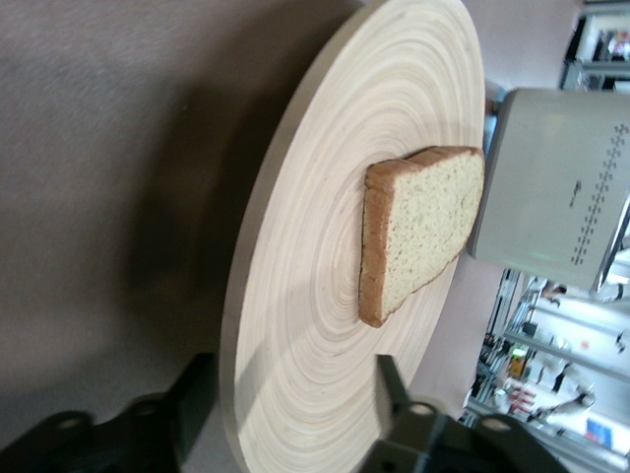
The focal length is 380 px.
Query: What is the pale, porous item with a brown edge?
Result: It is a slice of bread.
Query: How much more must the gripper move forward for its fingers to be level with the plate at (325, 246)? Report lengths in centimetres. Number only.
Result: 5
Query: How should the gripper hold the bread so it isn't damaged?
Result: Gently, without squeezing hard
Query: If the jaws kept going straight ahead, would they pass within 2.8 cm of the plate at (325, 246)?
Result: no
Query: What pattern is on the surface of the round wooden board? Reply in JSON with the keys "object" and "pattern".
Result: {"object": "round wooden board", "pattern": "concentric rings"}
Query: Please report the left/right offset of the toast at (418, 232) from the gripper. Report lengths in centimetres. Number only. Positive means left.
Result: -8
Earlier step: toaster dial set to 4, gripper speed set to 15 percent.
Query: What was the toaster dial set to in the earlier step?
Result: Set to 4
